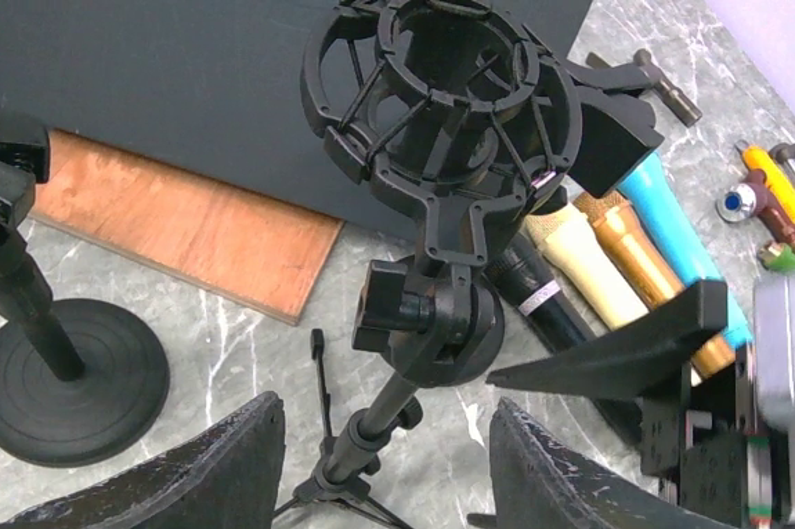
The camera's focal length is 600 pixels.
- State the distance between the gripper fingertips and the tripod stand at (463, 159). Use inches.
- The fingertips are 3.4 in from the tripod stand at (463, 159).
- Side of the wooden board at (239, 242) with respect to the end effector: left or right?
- From what I can see, left.
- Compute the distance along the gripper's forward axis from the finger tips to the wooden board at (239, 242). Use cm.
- Close to 24.7 cm.
